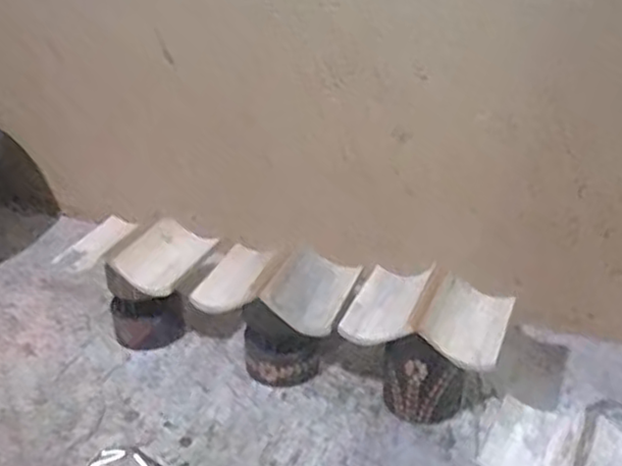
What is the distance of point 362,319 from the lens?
70.1cm

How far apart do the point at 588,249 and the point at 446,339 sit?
0.896 feet

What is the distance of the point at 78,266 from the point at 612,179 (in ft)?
1.939

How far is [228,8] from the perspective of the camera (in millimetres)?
915

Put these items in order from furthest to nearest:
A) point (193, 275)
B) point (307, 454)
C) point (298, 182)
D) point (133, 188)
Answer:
point (133, 188)
point (298, 182)
point (193, 275)
point (307, 454)

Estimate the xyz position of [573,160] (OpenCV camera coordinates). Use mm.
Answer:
(291, -80, 808)

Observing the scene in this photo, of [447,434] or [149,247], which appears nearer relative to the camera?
[447,434]

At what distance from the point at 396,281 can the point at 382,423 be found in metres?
0.142

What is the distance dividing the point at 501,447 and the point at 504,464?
1.8 centimetres

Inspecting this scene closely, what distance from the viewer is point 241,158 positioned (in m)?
0.993

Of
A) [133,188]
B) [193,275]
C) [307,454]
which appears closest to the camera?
[307,454]

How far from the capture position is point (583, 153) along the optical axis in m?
0.799

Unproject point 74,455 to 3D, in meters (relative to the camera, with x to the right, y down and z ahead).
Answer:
(-0.208, 0.196, 0.649)

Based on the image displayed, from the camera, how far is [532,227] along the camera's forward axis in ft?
2.799

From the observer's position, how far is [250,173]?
99.1cm

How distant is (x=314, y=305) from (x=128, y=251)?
0.229 metres

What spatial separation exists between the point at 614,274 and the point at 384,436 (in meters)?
0.324

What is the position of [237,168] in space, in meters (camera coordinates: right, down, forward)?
(-0.100, -0.087, 0.996)

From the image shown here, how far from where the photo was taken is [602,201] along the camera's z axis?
80.3cm

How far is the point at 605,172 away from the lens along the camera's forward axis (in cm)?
79.3

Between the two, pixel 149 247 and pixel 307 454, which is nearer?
pixel 307 454

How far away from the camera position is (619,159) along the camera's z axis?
2.564 feet

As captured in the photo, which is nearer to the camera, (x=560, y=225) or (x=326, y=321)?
(x=326, y=321)
